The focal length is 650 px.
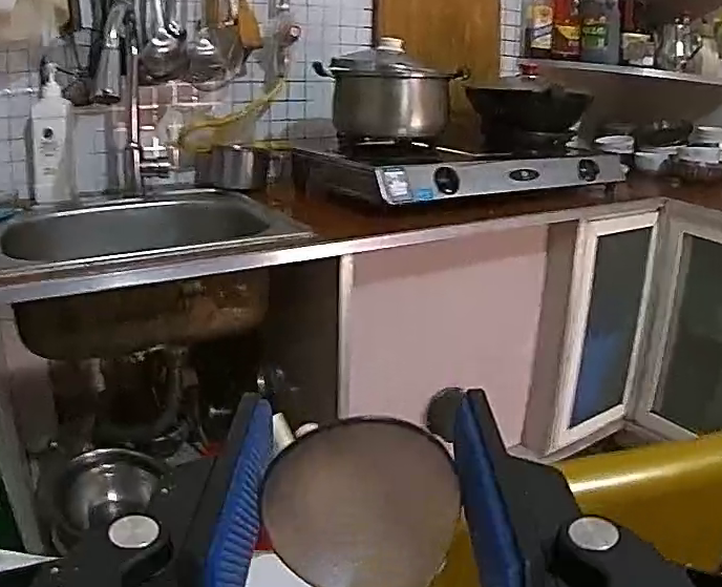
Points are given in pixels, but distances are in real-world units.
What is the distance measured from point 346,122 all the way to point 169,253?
20.41 inches

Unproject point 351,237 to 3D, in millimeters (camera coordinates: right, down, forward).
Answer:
(-16, -88, 1030)

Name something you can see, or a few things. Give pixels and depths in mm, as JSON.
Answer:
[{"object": "kitchen counter", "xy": [465, 219], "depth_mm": 1151}, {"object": "dark ladle", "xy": [360, 508], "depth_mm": 112}]

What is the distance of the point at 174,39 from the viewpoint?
1221mm

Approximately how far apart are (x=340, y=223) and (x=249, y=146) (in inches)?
17.60

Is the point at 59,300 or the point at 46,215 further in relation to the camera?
the point at 46,215

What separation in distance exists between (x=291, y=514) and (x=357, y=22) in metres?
1.601

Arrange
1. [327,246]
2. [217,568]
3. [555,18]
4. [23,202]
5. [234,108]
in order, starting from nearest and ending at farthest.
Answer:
[217,568] → [327,246] → [23,202] → [234,108] → [555,18]

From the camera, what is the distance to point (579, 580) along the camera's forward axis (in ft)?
0.239

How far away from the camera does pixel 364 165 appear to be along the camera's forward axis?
115.6cm

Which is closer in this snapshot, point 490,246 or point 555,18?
point 490,246

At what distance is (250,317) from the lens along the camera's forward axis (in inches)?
42.27

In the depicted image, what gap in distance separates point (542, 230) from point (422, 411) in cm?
45.8

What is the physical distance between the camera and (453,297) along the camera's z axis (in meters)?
1.264

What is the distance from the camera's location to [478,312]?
1317 millimetres

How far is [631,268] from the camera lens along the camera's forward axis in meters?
1.493

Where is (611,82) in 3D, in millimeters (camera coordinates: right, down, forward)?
(871, -722, 2048)

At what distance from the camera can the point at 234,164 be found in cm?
138.1
